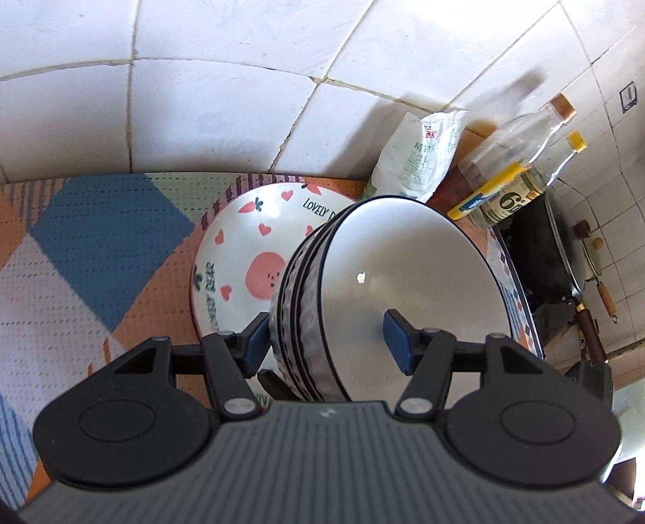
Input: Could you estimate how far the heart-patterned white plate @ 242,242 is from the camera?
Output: 24.0 centimeters
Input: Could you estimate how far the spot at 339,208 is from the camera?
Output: 28.8 centimeters
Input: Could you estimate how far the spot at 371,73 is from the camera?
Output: 22.7 centimeters
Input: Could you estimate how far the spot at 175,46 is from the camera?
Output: 15.0 centimeters
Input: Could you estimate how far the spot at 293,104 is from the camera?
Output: 24.0 centimeters
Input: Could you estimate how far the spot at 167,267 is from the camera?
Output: 23.0 centimeters
